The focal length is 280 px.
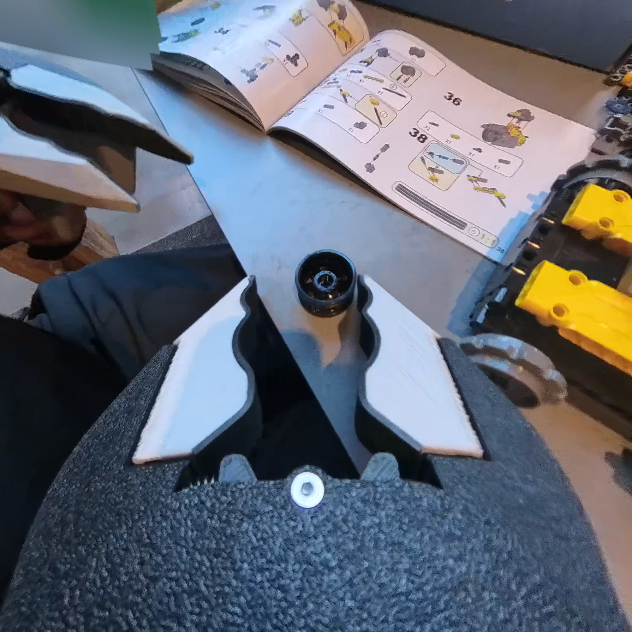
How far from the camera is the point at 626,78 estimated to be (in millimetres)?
193

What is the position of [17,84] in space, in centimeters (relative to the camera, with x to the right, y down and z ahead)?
(-15.5, -12.0, 14.0)

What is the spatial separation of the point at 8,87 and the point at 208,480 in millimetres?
223

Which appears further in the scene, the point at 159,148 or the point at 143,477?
the point at 159,148

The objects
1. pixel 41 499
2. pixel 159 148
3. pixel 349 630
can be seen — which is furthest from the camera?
pixel 159 148

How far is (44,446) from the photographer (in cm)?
14.6

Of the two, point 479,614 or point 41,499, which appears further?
point 41,499

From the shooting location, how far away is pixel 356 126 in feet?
0.597

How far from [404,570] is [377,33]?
0.337 metres

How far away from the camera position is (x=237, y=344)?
0.092 meters

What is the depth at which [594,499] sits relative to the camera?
122 mm

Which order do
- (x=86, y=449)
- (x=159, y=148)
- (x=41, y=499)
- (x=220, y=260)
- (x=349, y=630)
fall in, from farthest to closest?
(x=220, y=260) > (x=159, y=148) > (x=41, y=499) > (x=86, y=449) > (x=349, y=630)

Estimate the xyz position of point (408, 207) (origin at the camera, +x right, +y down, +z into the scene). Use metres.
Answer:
(0.056, -0.066, 0.172)

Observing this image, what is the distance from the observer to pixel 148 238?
99.9cm

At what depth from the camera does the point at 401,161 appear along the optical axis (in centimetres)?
18.0

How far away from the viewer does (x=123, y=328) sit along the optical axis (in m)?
0.255

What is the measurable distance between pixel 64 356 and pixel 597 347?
30.0cm

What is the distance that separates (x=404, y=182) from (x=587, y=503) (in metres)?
0.179

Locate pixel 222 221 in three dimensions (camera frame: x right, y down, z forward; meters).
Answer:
(-0.059, -0.061, 0.177)

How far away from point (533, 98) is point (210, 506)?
29.4 centimetres

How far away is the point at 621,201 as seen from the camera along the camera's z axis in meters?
0.124

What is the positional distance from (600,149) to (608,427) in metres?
0.169
